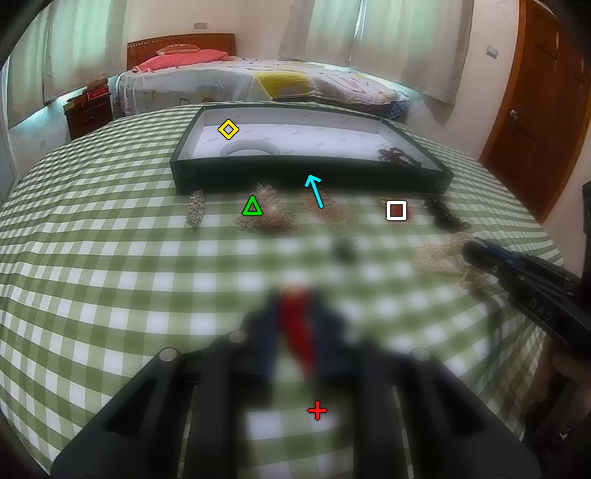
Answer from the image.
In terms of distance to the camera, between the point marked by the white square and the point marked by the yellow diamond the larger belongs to the point marked by the yellow diamond.
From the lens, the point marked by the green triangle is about 172 mm away.
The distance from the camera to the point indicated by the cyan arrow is 205 mm.
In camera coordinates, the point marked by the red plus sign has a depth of 85 mm.
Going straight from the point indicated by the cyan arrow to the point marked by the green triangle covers 65 mm.
